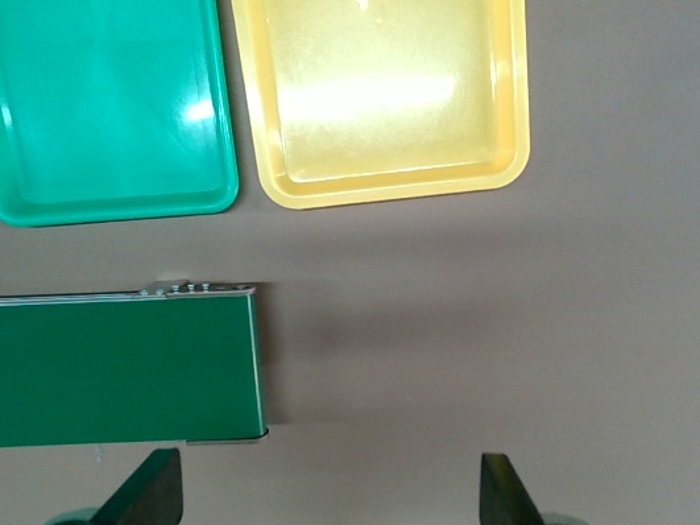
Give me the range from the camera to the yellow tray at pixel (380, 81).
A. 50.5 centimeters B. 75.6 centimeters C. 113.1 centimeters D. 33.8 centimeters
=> A.
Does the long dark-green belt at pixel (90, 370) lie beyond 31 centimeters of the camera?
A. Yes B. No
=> A.
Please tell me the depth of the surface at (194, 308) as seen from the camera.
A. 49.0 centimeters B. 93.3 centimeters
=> A.
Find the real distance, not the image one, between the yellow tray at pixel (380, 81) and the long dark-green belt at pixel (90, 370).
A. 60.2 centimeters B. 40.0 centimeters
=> B.
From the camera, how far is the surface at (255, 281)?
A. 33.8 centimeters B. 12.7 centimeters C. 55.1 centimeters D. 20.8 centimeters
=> C.
